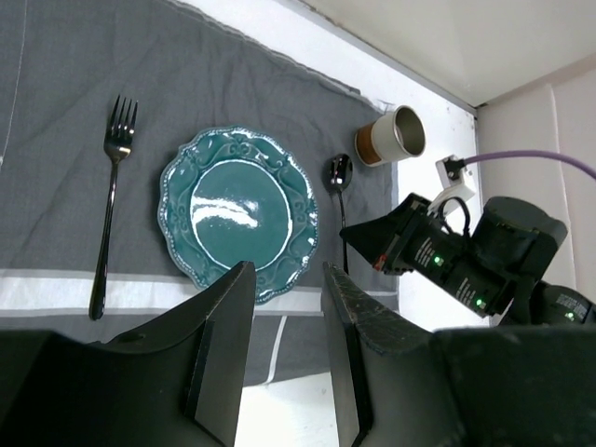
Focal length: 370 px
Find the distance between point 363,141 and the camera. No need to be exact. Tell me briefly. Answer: 22 inches, roughly.
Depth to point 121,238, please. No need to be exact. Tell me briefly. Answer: Roughly 14 inches from the viewpoint.
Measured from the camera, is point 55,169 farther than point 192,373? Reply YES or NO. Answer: YES
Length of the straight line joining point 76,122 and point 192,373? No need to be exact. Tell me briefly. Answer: Close to 14 inches.
